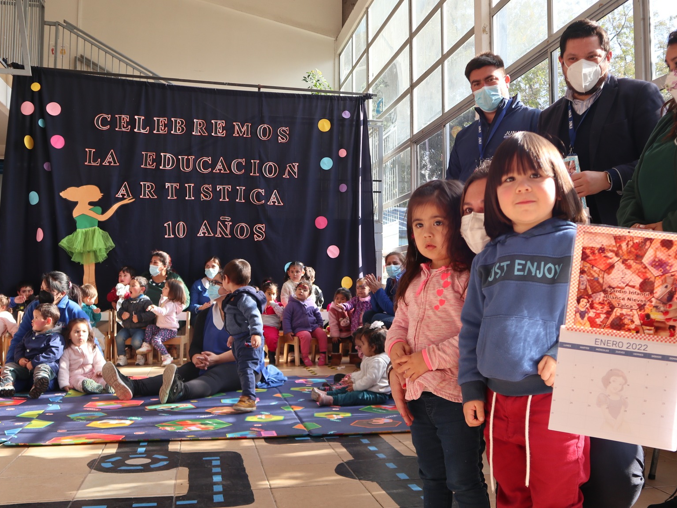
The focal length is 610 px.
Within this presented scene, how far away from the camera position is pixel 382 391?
13.4 ft

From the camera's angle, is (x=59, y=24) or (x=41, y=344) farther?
(x=59, y=24)

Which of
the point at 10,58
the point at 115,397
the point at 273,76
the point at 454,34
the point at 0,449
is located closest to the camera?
the point at 0,449

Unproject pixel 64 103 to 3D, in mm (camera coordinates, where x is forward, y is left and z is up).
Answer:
(6623, 2917, 1600)

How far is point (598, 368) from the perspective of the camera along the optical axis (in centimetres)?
105

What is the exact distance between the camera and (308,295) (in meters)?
6.37

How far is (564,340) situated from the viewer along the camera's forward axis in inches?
42.4

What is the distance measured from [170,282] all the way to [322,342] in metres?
1.69

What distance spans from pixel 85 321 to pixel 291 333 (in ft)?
7.07

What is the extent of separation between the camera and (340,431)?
10.3 feet

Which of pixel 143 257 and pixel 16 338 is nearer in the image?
pixel 16 338

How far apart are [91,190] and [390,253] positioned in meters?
3.29

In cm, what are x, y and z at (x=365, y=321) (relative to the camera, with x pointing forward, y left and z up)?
(590, -26, -65)

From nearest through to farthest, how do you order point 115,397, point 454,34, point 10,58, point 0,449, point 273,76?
point 0,449 → point 115,397 → point 454,34 → point 10,58 → point 273,76

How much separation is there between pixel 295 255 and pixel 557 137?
5153mm

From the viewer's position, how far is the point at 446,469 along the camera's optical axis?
152 cm

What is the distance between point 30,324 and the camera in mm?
4687

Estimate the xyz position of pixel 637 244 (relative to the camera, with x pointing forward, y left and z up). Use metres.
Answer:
(1.05, -0.53, 0.02)

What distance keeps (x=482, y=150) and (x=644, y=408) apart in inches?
58.7

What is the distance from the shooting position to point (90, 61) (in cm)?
946

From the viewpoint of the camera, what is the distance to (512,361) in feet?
3.99

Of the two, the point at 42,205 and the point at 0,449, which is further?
the point at 42,205

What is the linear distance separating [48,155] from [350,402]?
180 inches
